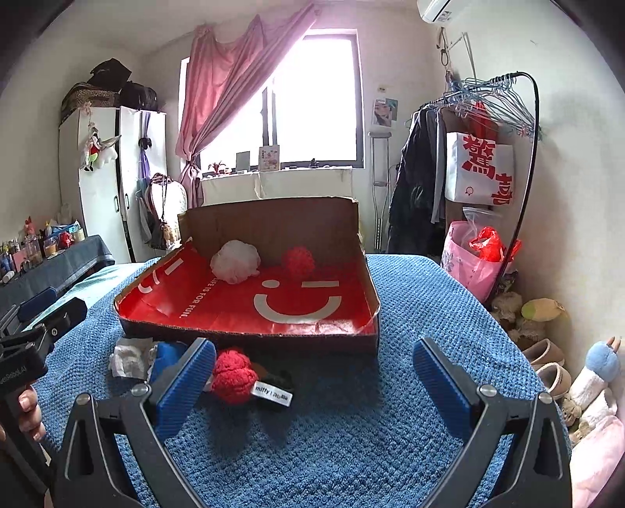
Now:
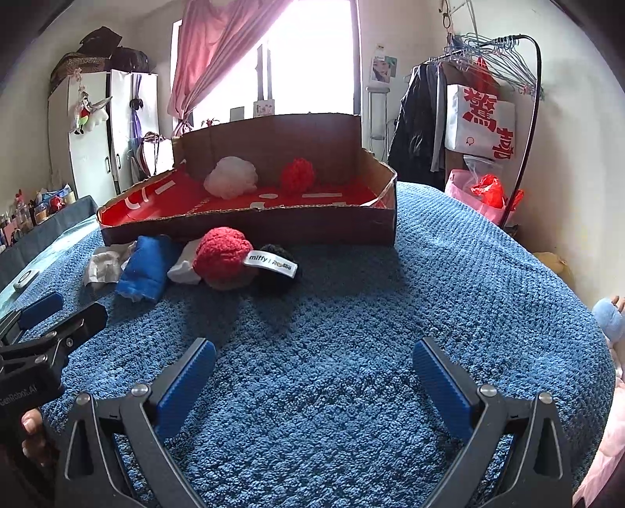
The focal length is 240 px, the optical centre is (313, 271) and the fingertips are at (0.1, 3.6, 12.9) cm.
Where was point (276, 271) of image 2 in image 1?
[276, 402]
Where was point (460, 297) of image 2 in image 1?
[423, 412]
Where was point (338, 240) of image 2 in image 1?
[328, 355]
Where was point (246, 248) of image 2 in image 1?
[252, 381]
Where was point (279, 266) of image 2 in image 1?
[278, 398]
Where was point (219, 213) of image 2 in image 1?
[228, 335]
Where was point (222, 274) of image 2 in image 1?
[235, 402]
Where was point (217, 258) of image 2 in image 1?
[231, 390]
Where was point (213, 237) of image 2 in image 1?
[226, 369]
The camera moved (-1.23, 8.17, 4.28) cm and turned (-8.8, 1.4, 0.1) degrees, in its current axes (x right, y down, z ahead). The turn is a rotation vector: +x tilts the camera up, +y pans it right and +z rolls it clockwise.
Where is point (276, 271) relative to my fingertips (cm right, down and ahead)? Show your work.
In image 1: (276, 402)
Lens distortion: too large to triangulate
Estimated depth ≈ 15.0 cm
Right of the camera = (x - centre x) * depth / focal length = (276 - 313) * 15.0 / 240 = -2.3 cm
Down from the camera = (y - centre y) * depth / focal length = (271 - 271) * 15.0 / 240 = 0.0 cm
Offset = (right, down, depth) - fingertips = (-2.3, 0.0, 15.0) - (0.1, 3.6, 12.9) = (-2.4, -3.6, 2.1) cm
Between the fingers? no
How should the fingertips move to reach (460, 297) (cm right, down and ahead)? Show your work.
In image 1: (423, 412)
Lens distortion: too large to triangulate
Estimated depth ≈ 15.5 cm
Right of the camera ≈ 11.1 cm
Down from the camera ≈ 2.0 cm
Offset = (right, down, depth) - fingertips = (11.1, 2.0, 15.5) - (0.1, 3.6, 12.9) = (11.0, -1.6, 2.6) cm
Between the fingers? no
